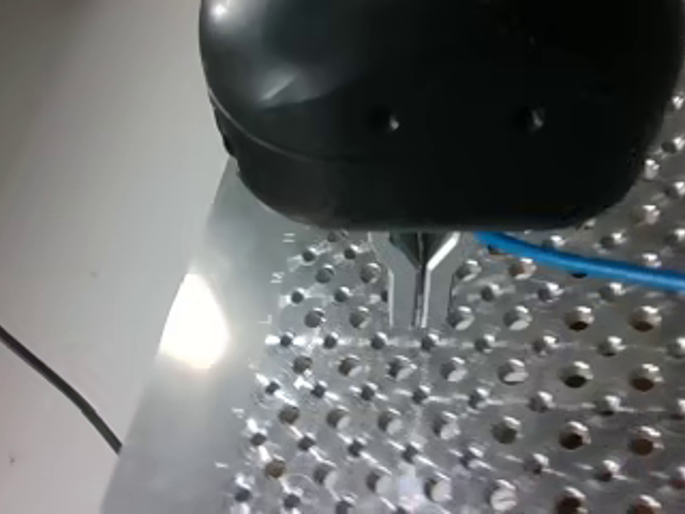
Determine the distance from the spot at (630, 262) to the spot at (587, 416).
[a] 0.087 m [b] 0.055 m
b
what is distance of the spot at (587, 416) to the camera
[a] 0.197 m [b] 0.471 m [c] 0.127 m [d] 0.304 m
a
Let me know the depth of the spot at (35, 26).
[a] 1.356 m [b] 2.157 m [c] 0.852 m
b
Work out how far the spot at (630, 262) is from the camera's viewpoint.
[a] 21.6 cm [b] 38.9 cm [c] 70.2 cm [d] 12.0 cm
a
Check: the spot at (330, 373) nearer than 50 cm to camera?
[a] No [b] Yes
b
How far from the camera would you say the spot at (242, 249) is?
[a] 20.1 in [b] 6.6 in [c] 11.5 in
c
